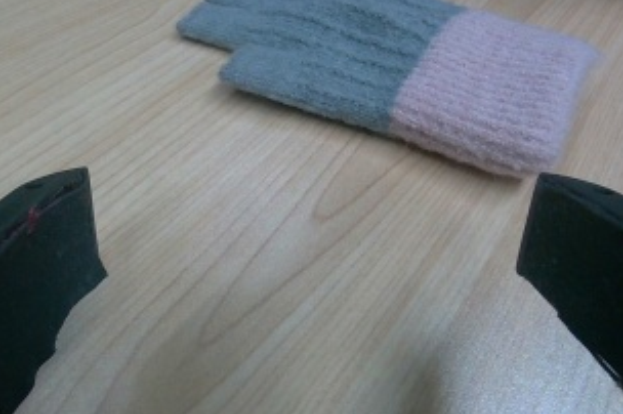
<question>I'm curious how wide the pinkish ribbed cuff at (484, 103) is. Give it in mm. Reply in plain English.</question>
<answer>I'd put it at 52mm.</answer>
